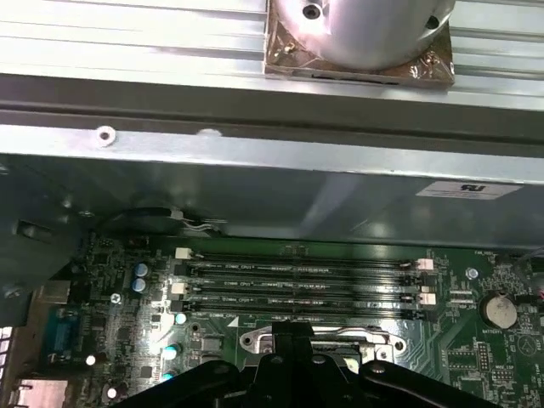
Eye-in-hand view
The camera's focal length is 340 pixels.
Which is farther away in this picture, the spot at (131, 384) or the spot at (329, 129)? spot at (131, 384)
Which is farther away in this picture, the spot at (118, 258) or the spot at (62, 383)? spot at (118, 258)
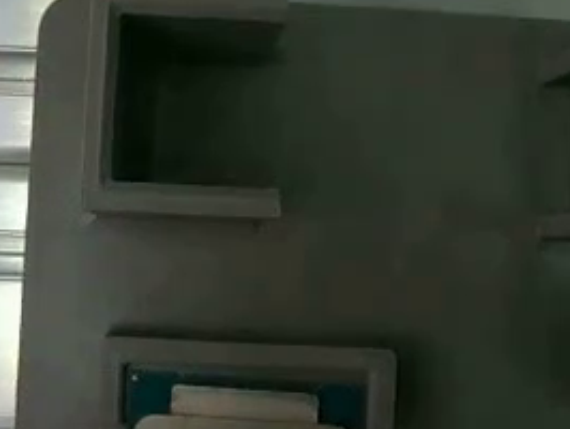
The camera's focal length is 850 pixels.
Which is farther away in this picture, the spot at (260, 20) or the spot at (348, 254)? spot at (348, 254)
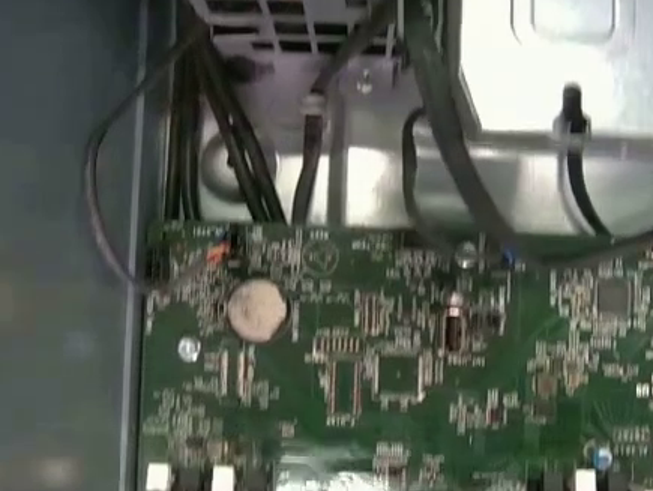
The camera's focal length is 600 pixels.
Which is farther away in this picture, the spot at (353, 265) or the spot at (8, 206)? spot at (353, 265)
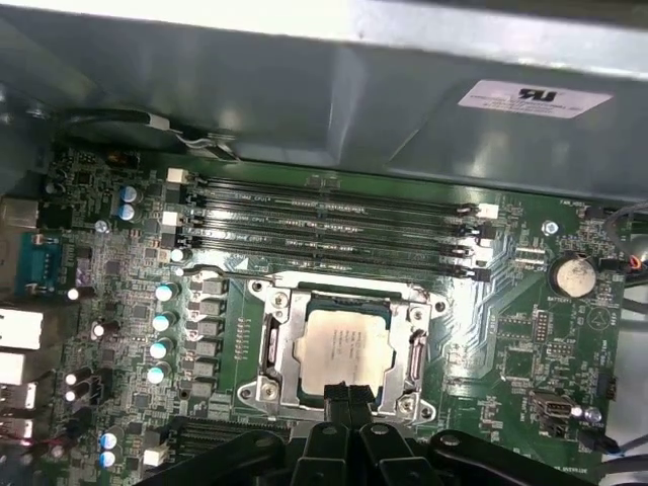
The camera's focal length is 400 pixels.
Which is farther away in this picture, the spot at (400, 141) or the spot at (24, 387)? spot at (24, 387)
